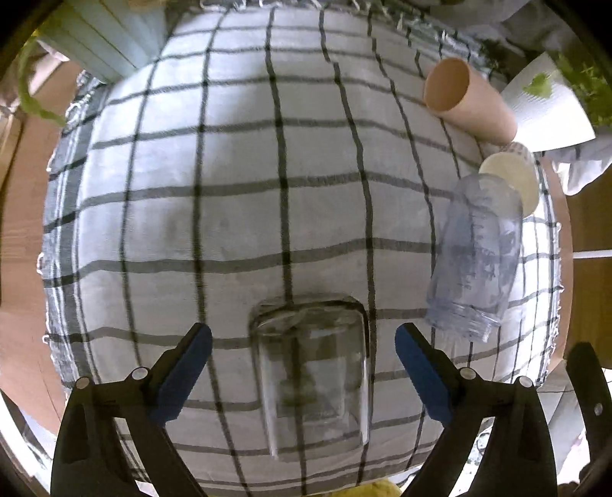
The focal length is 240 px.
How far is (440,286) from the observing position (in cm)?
14.6

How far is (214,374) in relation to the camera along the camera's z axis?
14.4 cm

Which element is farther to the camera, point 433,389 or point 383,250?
point 383,250

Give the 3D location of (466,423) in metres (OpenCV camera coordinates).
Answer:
(0.047, 0.048, 0.043)

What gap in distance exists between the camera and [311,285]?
157 mm

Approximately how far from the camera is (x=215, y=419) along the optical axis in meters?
0.142

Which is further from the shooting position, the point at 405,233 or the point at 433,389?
the point at 405,233

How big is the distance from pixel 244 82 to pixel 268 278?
0.166 metres

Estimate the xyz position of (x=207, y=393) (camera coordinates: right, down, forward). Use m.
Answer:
(-0.071, 0.099, 0.142)

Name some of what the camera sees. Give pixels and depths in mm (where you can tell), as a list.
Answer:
- checked cloth (230,214): 150 mm
- clear glass cup (312,373)

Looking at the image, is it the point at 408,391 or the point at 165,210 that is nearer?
the point at 165,210

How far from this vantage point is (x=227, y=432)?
0.142m

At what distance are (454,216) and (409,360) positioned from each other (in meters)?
0.121

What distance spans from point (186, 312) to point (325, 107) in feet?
0.622

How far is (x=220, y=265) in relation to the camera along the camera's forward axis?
14.7cm

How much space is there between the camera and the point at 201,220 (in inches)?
5.76

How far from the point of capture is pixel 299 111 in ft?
0.527

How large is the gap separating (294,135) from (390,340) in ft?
0.563
